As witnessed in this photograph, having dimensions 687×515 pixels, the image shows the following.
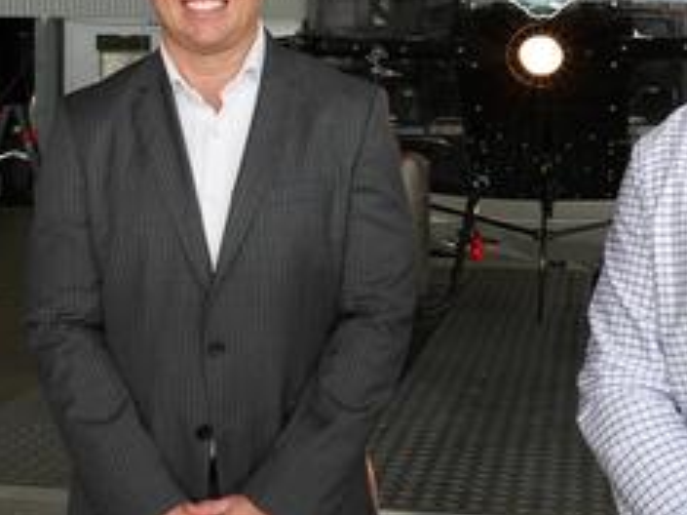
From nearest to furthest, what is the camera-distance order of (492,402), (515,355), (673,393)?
(673,393), (492,402), (515,355)

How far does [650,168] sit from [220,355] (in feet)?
1.78

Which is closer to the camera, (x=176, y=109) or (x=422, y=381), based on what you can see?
(x=176, y=109)

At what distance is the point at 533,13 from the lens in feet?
11.9

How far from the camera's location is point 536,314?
4922mm

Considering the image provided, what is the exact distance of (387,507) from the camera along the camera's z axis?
2594 millimetres

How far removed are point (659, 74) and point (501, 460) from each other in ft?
4.73

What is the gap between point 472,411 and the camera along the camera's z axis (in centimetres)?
339

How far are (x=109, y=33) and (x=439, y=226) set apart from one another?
235 inches

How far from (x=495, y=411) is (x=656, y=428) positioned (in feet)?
6.44

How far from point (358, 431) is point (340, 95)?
41 cm

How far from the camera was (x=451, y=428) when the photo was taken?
3204 millimetres

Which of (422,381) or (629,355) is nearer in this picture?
(629,355)

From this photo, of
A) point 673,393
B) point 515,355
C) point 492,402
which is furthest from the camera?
point 515,355

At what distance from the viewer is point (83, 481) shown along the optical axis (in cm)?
160

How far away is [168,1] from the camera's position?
1.58 metres

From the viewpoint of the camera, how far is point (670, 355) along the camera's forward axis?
149 centimetres

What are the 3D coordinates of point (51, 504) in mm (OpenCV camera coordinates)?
(-624, 526, 2857)

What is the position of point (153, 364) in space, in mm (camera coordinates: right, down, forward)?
(-226, 126, 1583)

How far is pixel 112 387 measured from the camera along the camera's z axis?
1562mm

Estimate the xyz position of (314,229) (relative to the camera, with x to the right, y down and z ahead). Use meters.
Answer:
(-0.03, -0.03, 1.59)

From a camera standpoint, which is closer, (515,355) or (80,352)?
(80,352)

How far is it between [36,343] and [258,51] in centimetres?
45
